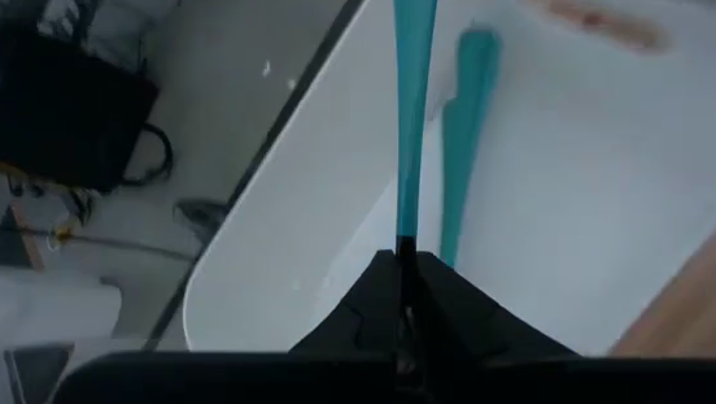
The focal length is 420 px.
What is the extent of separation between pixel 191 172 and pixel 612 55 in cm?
168.3

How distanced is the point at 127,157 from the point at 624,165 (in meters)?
2.021

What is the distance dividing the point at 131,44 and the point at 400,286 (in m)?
2.448

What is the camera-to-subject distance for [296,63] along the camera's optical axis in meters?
1.476

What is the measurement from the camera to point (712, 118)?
0.158 meters

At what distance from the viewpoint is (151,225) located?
1.760 metres

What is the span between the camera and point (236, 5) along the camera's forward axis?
5.750 feet

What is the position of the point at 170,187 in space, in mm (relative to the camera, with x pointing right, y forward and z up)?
(-763, 1736, 58)

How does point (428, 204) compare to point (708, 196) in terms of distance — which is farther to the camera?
point (428, 204)

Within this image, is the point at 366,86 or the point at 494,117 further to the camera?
the point at 494,117

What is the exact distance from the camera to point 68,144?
5.520ft

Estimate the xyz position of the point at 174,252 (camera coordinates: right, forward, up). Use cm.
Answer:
(-70.2, 163.2, -19.4)

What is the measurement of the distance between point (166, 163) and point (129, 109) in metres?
0.293

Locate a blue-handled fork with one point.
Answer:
(413, 95)

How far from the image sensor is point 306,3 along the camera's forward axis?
4.968ft

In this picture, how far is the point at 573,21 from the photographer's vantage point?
7.73 inches

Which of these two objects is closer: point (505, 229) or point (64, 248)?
point (505, 229)

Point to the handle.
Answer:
(406, 226)

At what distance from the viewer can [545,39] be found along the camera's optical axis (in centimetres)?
20.2
